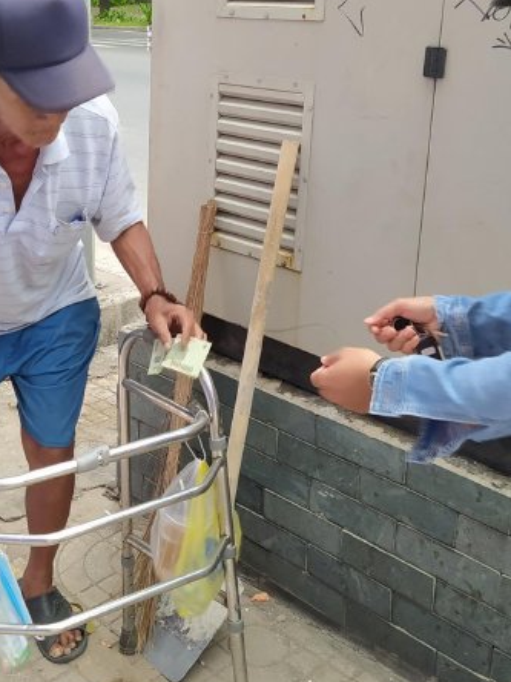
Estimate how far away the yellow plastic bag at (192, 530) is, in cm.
229.7
